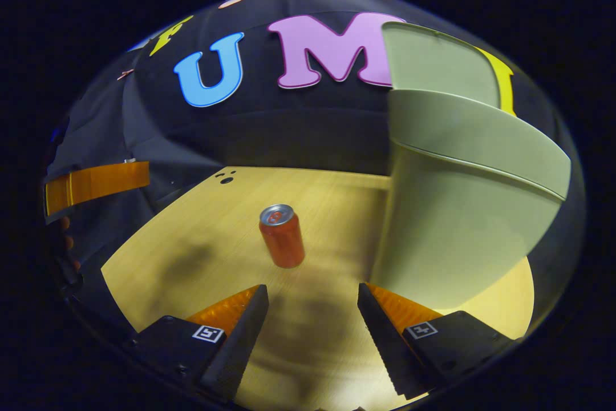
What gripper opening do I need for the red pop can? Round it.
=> 6cm
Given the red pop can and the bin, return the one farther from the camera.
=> the red pop can
